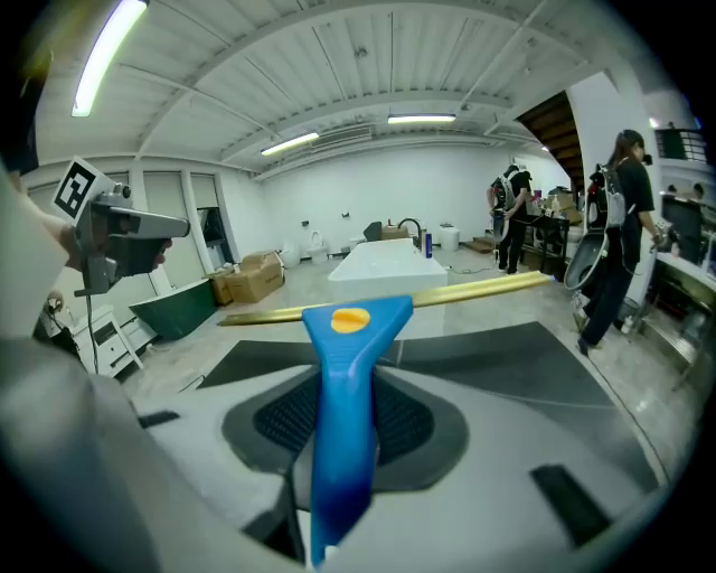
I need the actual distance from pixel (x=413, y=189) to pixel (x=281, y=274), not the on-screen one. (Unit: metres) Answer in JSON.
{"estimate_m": 3.44}
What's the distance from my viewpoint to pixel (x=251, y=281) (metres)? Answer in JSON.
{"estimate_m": 2.29}
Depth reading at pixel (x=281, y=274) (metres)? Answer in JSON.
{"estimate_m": 2.92}
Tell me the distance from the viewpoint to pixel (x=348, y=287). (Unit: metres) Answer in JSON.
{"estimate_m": 1.07}
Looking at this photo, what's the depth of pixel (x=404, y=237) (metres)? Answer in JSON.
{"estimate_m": 3.35}
